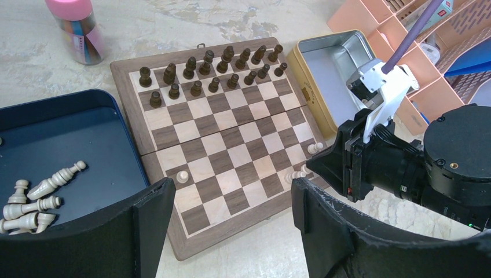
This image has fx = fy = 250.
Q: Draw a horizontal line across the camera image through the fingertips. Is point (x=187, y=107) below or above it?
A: above
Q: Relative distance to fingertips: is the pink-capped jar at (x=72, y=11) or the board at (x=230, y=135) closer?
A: the board
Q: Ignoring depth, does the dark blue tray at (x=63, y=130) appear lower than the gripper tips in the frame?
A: no
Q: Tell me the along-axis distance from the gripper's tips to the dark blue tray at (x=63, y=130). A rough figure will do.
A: approximately 15 centimeters
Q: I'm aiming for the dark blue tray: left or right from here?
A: left
